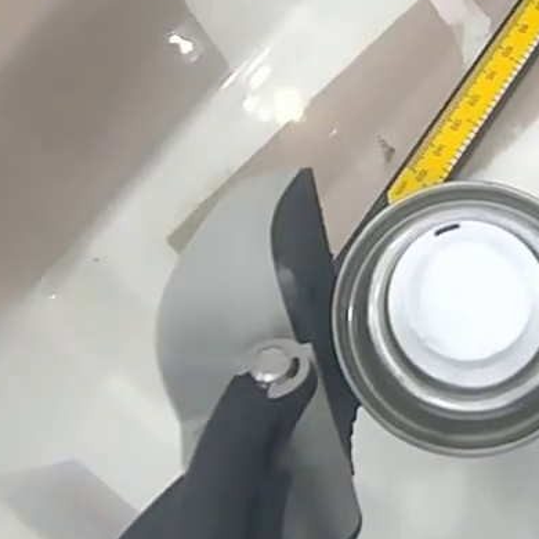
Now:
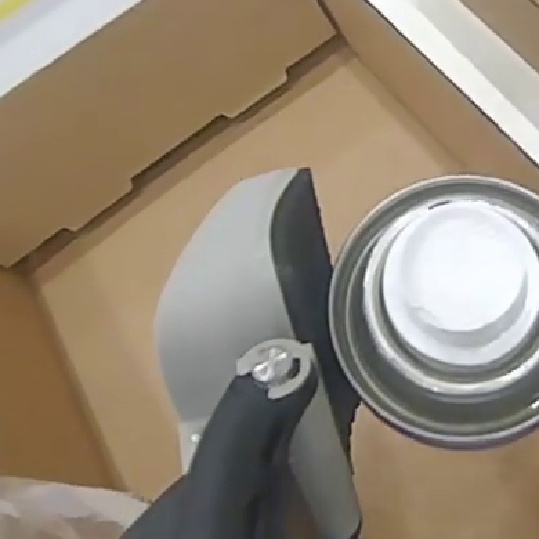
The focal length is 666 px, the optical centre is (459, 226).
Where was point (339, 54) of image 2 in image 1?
out of view
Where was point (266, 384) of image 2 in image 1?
on the gripper
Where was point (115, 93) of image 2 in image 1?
out of view
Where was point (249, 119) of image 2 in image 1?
out of view
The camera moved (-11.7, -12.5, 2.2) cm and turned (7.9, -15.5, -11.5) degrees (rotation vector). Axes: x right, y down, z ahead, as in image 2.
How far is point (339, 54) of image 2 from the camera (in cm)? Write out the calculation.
Same point in image 1: out of view, so can't triangulate
Estimated depth: about 34.8 cm
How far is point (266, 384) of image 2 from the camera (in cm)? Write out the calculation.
Same point in image 1: it moves with the camera, so can't triangulate
Estimated depth: about 9.6 cm
